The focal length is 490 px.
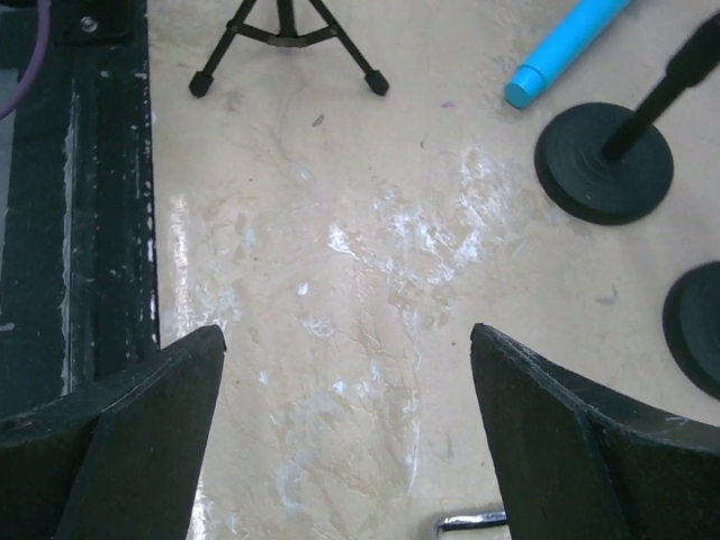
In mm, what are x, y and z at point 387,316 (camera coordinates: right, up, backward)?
(20, -35, -362)

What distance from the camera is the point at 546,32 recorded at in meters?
0.459

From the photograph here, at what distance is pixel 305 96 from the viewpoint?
427mm

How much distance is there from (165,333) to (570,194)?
1.069 ft

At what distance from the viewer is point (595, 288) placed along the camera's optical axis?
1.228 ft

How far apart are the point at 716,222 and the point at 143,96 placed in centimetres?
48.9

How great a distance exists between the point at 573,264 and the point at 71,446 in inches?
14.72

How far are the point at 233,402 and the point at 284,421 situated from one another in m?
0.038

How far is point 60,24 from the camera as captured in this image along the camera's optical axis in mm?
434

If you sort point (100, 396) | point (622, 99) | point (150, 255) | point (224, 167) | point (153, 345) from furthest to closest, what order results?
point (622, 99) > point (224, 167) > point (150, 255) > point (153, 345) > point (100, 396)

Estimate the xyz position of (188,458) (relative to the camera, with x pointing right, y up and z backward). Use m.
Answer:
(-0.043, -0.047, -0.119)

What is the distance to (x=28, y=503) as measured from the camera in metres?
0.061

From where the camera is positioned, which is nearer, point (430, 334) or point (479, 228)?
point (430, 334)

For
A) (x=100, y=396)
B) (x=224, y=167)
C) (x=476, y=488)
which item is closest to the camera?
(x=100, y=396)

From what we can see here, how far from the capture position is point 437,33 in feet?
1.491

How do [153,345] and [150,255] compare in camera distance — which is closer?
[153,345]

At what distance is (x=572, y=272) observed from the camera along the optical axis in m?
0.378

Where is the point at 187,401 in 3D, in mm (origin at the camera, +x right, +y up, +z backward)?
(-42, -32, -118)

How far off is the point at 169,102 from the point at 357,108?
6.42 inches

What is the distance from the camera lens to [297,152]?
40.7 centimetres

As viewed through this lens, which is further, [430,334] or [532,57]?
[532,57]

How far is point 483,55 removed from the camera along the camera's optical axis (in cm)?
44.7

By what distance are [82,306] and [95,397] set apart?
0.995ft
